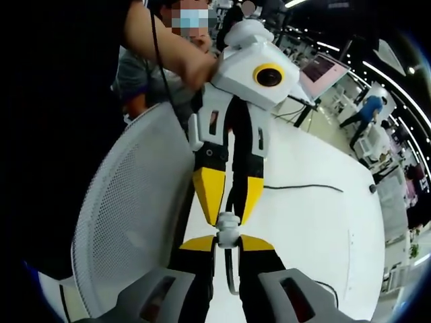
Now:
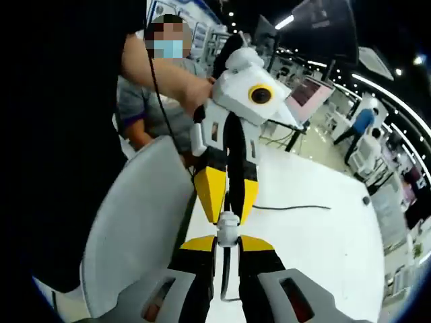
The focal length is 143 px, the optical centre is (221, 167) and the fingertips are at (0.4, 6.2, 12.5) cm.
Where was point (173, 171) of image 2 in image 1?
[173, 144]
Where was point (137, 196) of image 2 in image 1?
[133, 175]
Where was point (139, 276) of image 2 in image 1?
[138, 274]
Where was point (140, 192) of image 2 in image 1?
[135, 169]
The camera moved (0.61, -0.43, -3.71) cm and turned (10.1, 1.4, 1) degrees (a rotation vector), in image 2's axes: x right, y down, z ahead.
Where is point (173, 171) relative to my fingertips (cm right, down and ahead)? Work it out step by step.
Match in image 1: (173, 144)
Lens distortion: small
Corrected for the turn = (173, 144) rotated by (-10.1, -1.4, -1) degrees = (170, 170)
Disparity in x = 170 - 173 = -3 px, too small to triangulate
Estimated depth ≈ 34.5 cm
Right of the camera ≈ -12.2 cm
Down from the camera ≈ 1.1 cm
From the fingertips = (right, down, depth) - fingertips = (-12.2, 1.1, 34.5) - (0.4, 6.2, 12.5) = (-12.6, -5.1, 22.0) cm
Between the fingers? no
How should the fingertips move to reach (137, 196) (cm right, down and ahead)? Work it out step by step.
Match in image 1: (133, 175)
Lens distortion: noticeable, but triangulation still works here
Corrected for the turn = (133, 175) rotated by (-10.1, -1.4, -1) degrees = (126, 203)
Disparity in x = 126 - 137 = -11 px
Pixels from centre = 126 - 221 = -95 px
Depth = (focal length × move right - pixels from centre × move ahead) / disparity = (143 × 0.61 - (-95) × (-3.71)) / (-11) = (87.23 - 352.45) / (-11) = -265.22 / (-11) = 24.1 cm
Right of the camera ≈ -16.5 cm
Down from the camera ≈ 5.7 cm
From the fingertips = (right, down, depth) - fingertips = (-16.5, 5.7, 24.1) - (0.4, 6.2, 12.5) = (-16.9, -0.5, 11.6) cm
Between the fingers? no
